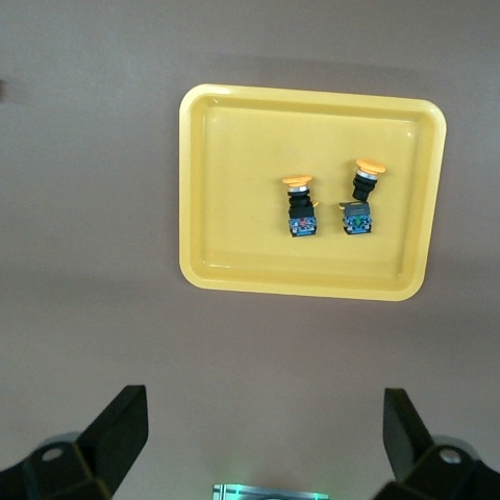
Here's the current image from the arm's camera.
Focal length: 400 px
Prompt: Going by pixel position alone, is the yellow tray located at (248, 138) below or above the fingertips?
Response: Above.

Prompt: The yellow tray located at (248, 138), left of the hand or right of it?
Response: left

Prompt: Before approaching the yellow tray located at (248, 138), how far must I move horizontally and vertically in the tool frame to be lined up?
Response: 49 mm left / 166 mm up.

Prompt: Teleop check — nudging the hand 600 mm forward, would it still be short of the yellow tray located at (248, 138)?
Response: Nope.

